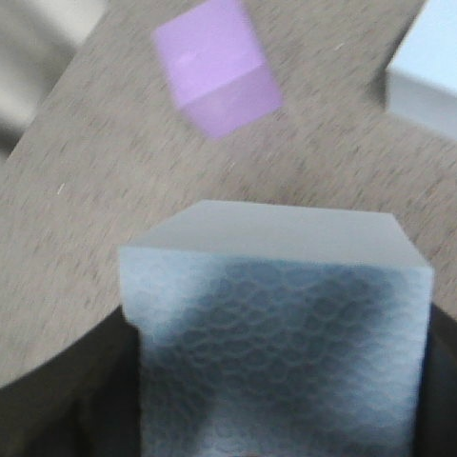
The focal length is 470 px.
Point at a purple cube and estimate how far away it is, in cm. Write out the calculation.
Location: (225, 88)
Edges: (170, 87), (262, 48)
Span in the image = sqrt((262 - 170)^2 + (87 - 48)^2) = 100 px
Actual span ≈ 6.3 cm
Distance from the camera = focal length * actual span / span in the image = 470 * 6.3 / 100 = 29.6 cm
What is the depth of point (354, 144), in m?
0.323
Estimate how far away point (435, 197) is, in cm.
30.2
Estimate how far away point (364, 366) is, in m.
0.087
